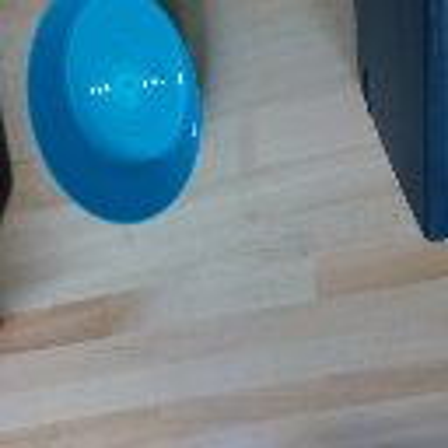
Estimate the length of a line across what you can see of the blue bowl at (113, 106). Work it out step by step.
Physical size ≈ 12.4 cm
Opposite edges: (29, 112), (201, 112)
Size in the image = 201 - 29 = 172 px
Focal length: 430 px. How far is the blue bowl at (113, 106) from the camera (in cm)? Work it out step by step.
Depth = focal length * physical size / size in the image = 430 * 12.4 / 172 = 31.0 cm
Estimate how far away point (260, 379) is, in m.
0.432
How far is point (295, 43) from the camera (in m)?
0.324
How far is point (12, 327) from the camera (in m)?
0.411
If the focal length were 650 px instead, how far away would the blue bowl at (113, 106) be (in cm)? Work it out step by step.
Depth = focal length * physical size / size in the image = 650 * 12.4 / 172 = 46.9 cm
